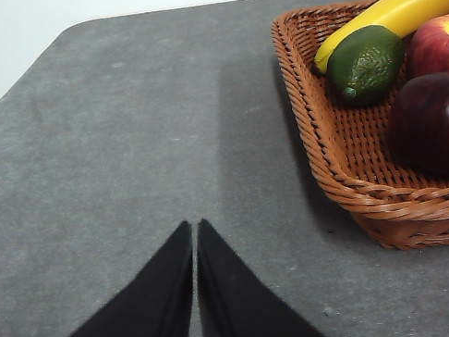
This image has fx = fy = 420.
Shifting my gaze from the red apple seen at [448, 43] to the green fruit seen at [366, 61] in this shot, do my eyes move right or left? left
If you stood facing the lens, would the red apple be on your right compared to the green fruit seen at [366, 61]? no
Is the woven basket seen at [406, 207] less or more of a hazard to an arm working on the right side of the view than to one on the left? more
